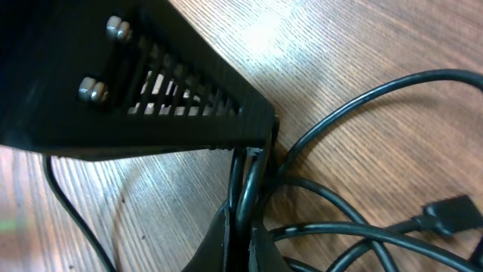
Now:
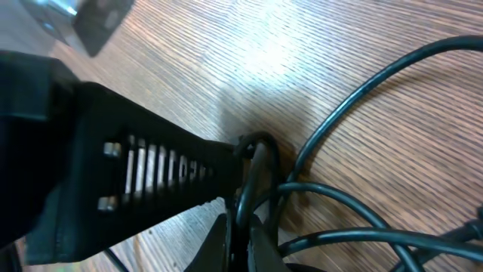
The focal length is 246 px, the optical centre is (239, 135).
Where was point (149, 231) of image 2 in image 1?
[122, 198]
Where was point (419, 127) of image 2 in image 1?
[409, 155]
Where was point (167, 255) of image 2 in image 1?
[137, 226]
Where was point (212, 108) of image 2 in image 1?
hidden
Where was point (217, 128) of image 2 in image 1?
hidden
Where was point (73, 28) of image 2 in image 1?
out of view
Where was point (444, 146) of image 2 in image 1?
[427, 176]
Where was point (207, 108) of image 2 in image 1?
hidden
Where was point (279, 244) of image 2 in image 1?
hidden
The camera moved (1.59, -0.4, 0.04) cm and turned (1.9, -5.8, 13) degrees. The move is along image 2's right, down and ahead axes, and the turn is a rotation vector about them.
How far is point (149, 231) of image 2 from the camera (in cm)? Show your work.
Same point in image 1: (122, 198)
Lens distortion: small
With the camera's turn undone = (122, 198) rotated by (-1.9, 5.8, -13) degrees = (167, 225)
Disparity in x = 167 - 149 = 18 px
Pixels from centre = 167 - 239 = -72 px
Depth = (focal length * move right - pixels from centre * move ahead) / disparity = (246 * 1.59 - (-72) * 0.04) / 18 = (391.14 - (-2.88)) / 18 = 394.02 / 18 = 21.9 cm
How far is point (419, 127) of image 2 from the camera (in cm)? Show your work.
Same point in image 1: (409, 155)
Lens distortion: small
With the camera's turn undone = (409, 155) rotated by (-1.9, 5.8, -13) degrees = (450, 120)
Disparity in x = 450 - 419 = 31 px
Pixels from centre = 450 - 239 = 211 px
Depth = (focal length * move right - pixels from centre * move ahead) / disparity = (246 * 1.59 - 211 * 0.04) / 31 = (391.14 - 8.44) / 31 = 382.7 / 31 = 12.3 cm
